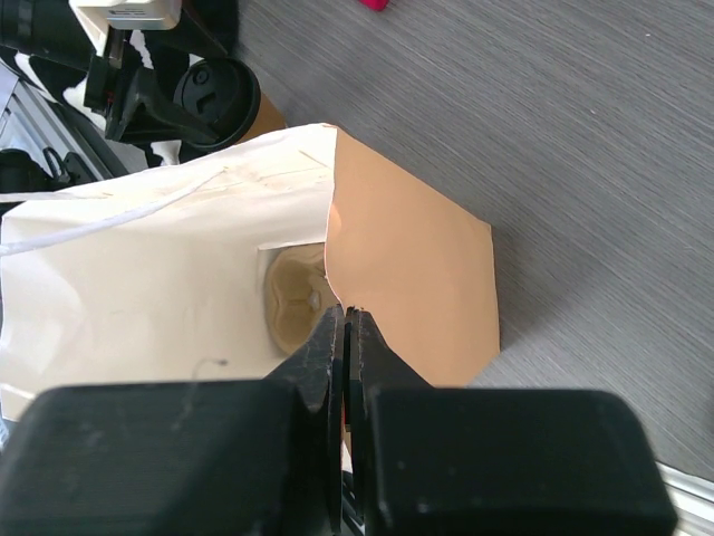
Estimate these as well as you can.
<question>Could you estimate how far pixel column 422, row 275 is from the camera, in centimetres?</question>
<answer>20.2 centimetres.</answer>
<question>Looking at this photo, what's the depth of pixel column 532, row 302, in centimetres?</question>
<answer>36.4 centimetres.</answer>
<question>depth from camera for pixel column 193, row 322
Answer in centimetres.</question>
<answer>31.5 centimetres.</answer>
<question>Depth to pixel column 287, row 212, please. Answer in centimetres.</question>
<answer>27.3 centimetres.</answer>
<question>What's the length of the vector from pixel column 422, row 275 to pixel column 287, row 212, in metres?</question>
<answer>0.109 metres.</answer>
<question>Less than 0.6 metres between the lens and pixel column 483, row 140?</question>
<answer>Yes.</answer>
